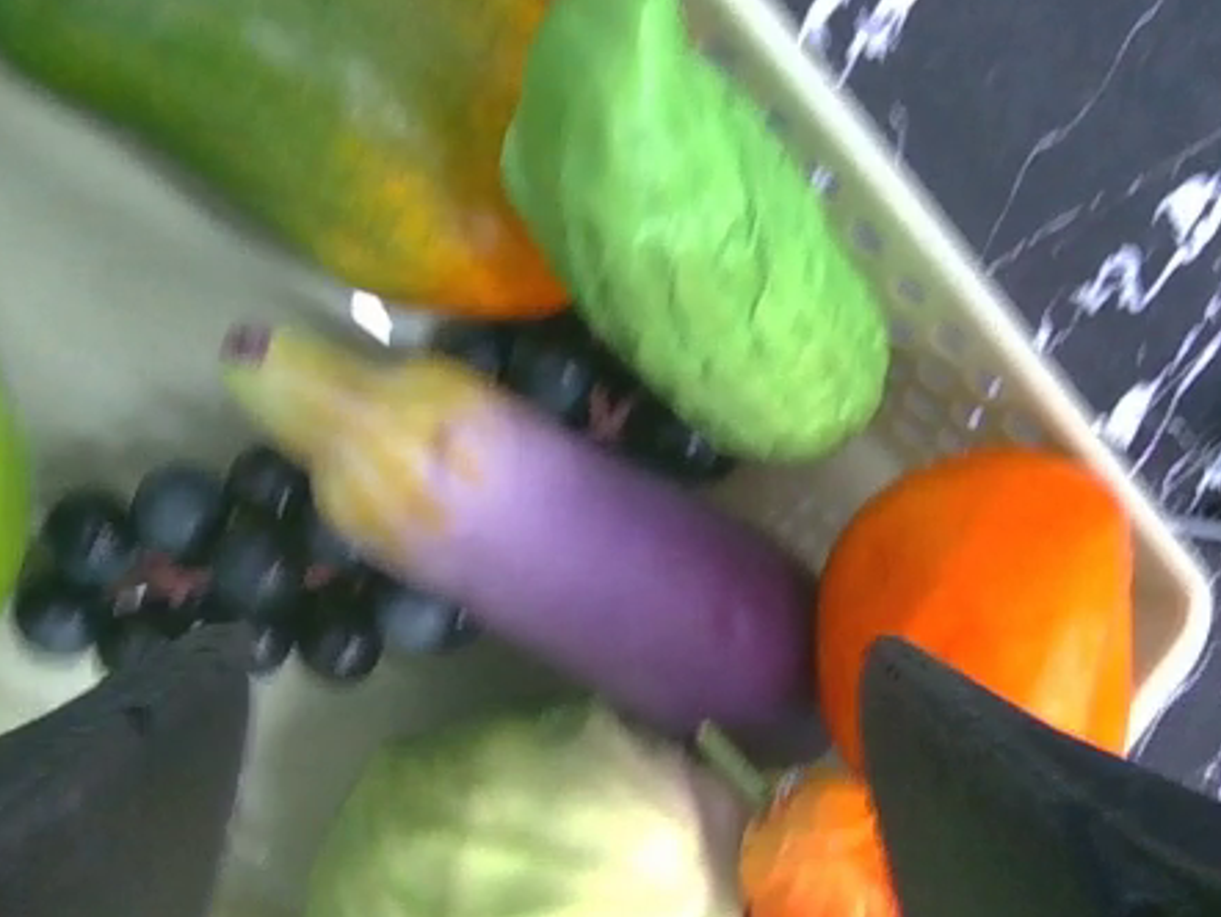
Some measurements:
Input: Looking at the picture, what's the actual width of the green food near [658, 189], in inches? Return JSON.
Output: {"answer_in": 1.5}
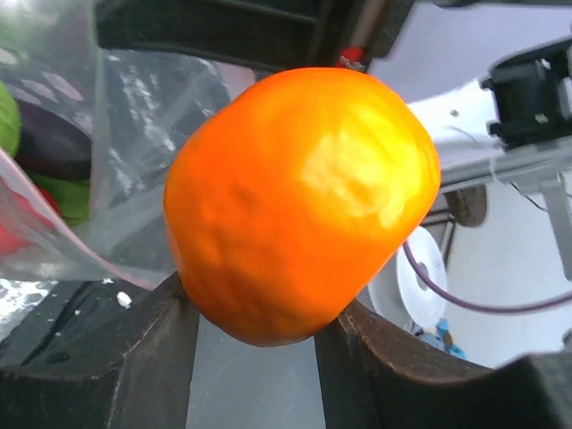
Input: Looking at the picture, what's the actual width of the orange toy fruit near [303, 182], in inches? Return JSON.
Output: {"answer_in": 2.7}
